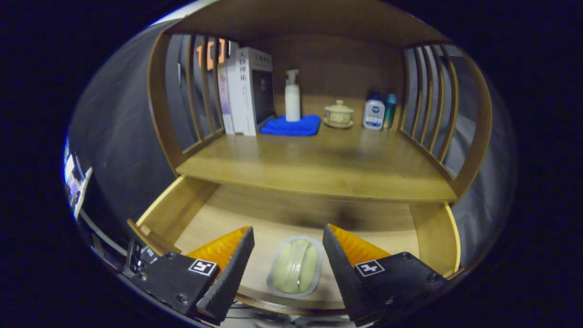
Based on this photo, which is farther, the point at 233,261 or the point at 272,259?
the point at 272,259

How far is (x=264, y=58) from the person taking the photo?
0.32 m

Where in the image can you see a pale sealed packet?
(295,266)

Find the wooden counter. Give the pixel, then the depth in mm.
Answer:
[326, 170], 222 mm

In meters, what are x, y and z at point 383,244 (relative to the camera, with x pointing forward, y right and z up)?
(0.192, 0.161, -0.160)

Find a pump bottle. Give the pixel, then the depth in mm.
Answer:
(292, 97), 397 mm

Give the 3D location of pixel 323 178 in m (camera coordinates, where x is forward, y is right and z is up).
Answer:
(0.205, 0.044, -0.023)

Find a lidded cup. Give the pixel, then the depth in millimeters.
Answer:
[339, 113], 368 millimeters

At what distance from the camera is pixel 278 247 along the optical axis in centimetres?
21.4

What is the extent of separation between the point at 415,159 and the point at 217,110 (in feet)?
1.63

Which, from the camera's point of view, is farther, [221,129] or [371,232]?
[221,129]

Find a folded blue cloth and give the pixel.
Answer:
(290, 126)

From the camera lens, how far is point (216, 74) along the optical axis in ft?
0.95

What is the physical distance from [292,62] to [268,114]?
0.21 m

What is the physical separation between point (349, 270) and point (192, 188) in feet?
1.04

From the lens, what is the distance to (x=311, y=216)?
273mm

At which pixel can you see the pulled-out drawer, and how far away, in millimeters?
[184, 208], 241 millimeters

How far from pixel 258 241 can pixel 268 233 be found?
0.03m

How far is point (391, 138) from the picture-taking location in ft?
1.14

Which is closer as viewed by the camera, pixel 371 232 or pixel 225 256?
pixel 225 256

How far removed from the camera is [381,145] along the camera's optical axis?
305mm

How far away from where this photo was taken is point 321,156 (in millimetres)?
261

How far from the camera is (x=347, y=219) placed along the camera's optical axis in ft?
0.84
